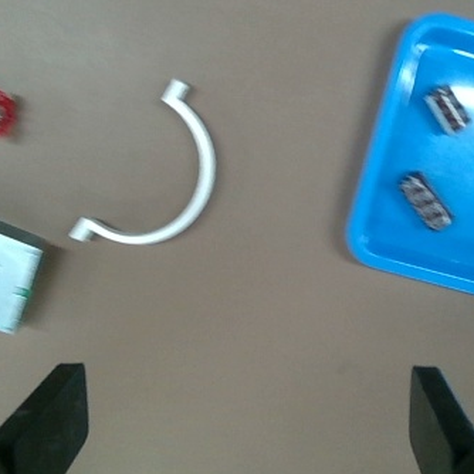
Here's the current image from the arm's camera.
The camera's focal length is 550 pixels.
Q1. Should the jaws be shifted right to match up with the white curved clip at (87,227)? (Y/N)
A1. N.

Q2. how far ahead along the gripper direction is the white curved clip at (87,227)
Answer in metres.
A2. ~0.404 m.

